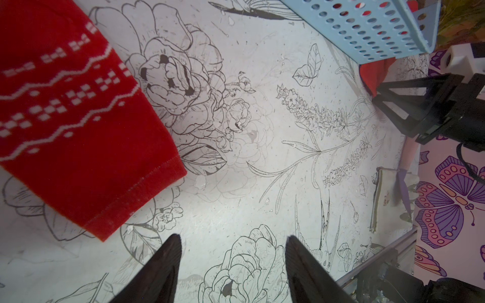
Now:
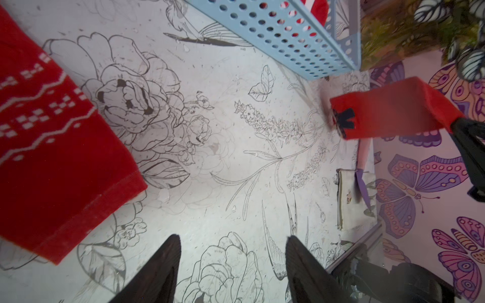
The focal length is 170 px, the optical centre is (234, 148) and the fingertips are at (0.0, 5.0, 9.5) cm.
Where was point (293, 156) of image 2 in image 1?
[332, 150]
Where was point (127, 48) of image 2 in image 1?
[171, 19]
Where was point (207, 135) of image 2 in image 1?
[246, 122]
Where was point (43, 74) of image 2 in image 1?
[89, 46]
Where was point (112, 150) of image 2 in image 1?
[153, 131]
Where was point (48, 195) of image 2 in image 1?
[95, 174]
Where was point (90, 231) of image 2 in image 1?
[133, 213]
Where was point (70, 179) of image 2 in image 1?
[114, 159]
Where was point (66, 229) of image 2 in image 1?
[112, 209]
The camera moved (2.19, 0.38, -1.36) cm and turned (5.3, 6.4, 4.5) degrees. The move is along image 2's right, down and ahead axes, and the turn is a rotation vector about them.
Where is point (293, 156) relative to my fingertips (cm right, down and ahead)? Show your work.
In image 1: (332, 150)
Lens distortion: small
With the camera's turn undone = (332, 150) rotated by (-5.3, -6.4, -4.5) degrees = (309, 159)
Parallax in x = 309 - 293 = 16 px
Pixels from centre = 309 - 234 = 75 px
Depth = (focal length · move right - pixels from centre · move ahead) / parallax = (170 · 2.19 - 75 · (-1.36)) / 16 = (372.3 - (-102)) / 16 = 474.3 / 16 = 29.6 cm
Right of the camera = (x - centre x) · depth / focal length = (293 - 234) · 29.6 / 170 = 10.3 cm
Down from the camera = (y - centre y) · depth / focal length = (156 - 148) · 29.6 / 170 = 1.4 cm
Offset = (right, down, depth) - fingertips = (10.3, 1.4, 29.6) - (0.0, 5.0, 9.5) = (10.3, -3.6, 20.1) cm
Would the fingertips close on that exact spot? no
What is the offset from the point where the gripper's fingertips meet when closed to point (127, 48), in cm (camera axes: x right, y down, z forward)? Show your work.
In image 1: (171, 19)
Lens distortion: small
With the camera's turn undone = (171, 19) rotated by (-5.3, -6.4, -4.5) degrees = (144, 42)
Parallax in x = 144 - 127 = 17 px
Pixels from centre = 144 - 234 = -90 px
Depth = (focal length · move right - pixels from centre · move ahead) / parallax = (170 · 2.19 - (-90) · (-1.36)) / 17 = (372.3 - 122.4) / 17 = 249.9 / 17 = 14.7 cm
Right of the camera ≈ -9.2 cm
Down from the camera ≈ -8.1 cm
Offset = (right, down, depth) - fingertips = (-9.2, -8.1, 14.7) - (0.0, 5.0, 9.5) = (-9.2, -13.1, 5.2) cm
Would the fingertips close on that exact spot? no
